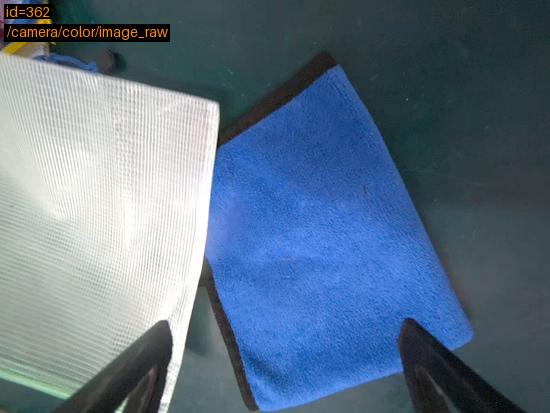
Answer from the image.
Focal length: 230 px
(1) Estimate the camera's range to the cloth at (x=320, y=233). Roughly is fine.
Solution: 148 millimetres.
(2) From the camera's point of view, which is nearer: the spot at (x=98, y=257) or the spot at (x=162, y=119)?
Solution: The spot at (x=162, y=119).
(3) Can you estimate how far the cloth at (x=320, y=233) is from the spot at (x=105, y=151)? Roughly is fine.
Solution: 160 millimetres.
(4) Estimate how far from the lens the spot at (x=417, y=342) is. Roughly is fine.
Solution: 83 millimetres.
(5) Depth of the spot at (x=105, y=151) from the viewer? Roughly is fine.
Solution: 166 millimetres.
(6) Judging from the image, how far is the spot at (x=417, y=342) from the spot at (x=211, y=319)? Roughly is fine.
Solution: 167 millimetres.
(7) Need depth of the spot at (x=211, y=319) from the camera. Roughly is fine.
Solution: 203 millimetres.
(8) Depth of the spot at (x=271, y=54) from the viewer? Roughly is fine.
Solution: 148 millimetres.
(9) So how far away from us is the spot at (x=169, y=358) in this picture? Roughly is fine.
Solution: 93 millimetres.
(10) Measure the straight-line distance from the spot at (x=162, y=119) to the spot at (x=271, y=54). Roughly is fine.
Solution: 82 millimetres.
